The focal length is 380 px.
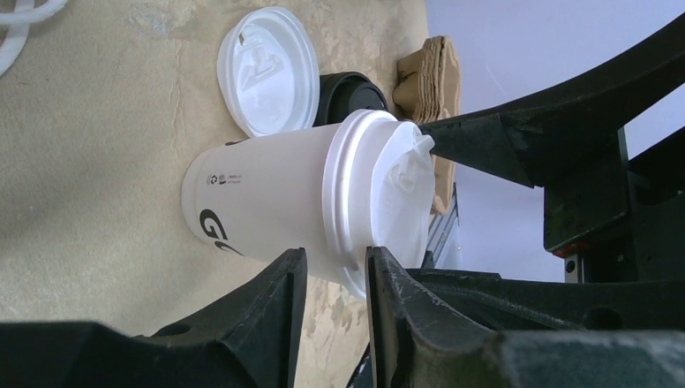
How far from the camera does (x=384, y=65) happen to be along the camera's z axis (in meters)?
0.449

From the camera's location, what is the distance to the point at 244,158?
187 millimetres

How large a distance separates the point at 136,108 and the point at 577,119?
0.671ft

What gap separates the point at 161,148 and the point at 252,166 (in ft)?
0.187

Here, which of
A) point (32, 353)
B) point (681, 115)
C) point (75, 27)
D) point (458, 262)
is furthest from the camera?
point (458, 262)

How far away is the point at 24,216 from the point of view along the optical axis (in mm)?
151

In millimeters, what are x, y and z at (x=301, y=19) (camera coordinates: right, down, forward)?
(-33, -139, 302)

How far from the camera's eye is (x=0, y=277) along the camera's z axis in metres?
0.145

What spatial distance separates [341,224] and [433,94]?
0.325 meters

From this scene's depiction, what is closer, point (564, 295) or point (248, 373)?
point (248, 373)

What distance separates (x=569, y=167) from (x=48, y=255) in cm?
23.7

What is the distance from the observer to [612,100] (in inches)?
5.75

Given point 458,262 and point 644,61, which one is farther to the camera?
point 458,262

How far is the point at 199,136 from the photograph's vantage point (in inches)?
8.71

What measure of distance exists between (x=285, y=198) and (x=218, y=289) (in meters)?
0.107

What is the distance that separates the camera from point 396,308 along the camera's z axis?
0.084 meters

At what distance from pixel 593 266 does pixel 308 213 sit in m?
0.128

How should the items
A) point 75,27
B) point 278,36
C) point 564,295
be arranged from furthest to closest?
1. point 278,36
2. point 75,27
3. point 564,295

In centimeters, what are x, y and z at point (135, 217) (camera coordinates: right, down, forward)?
(-10.2, 1.2, 19.0)

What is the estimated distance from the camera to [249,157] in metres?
0.186

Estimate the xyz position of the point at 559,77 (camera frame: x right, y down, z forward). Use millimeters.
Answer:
(340, -183, 577)

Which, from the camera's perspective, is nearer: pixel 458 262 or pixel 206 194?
pixel 206 194

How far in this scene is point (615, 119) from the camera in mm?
153
